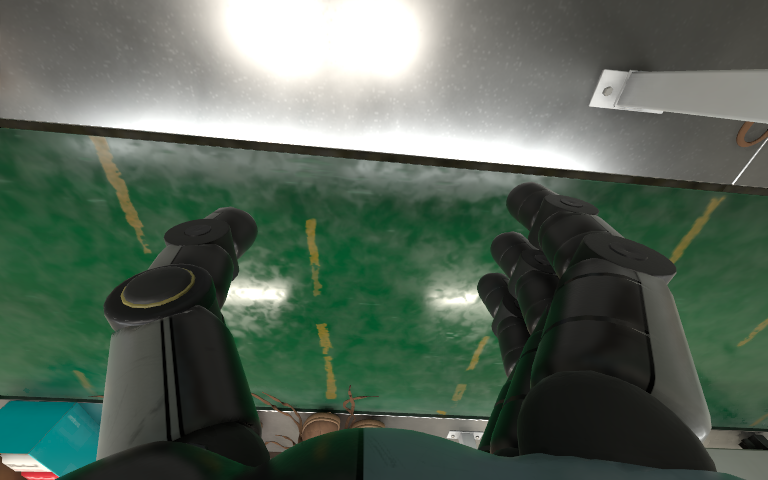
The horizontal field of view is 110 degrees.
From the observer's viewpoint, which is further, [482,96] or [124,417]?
[482,96]

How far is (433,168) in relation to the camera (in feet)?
1.29

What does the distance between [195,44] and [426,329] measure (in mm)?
571

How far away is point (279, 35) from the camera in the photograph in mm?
307

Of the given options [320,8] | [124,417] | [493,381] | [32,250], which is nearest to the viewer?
[124,417]

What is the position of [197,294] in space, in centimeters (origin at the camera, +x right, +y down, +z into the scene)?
(-6.1, 1.8, 8.9)

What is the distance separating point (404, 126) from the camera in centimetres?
35.7

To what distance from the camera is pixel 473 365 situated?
62.9 centimetres

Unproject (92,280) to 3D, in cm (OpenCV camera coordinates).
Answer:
(-53.2, 7.4, 49.6)

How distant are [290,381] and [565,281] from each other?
0.72m

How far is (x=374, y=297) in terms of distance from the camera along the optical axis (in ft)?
1.71

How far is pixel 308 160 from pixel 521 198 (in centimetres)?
32.0

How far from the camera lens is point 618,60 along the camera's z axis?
321 mm

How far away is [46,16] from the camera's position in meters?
0.30

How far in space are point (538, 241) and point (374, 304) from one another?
434mm

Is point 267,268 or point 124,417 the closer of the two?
point 124,417

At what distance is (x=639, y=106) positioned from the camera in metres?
0.31

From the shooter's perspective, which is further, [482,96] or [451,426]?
[451,426]

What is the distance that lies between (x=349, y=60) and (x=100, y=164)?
38.5cm

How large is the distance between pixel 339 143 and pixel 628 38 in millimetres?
358

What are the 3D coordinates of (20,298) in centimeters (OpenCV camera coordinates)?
(-69.2, 11.1, 51.8)

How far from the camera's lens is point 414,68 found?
324 millimetres

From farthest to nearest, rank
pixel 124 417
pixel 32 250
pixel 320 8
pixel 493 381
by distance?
pixel 493 381
pixel 32 250
pixel 320 8
pixel 124 417
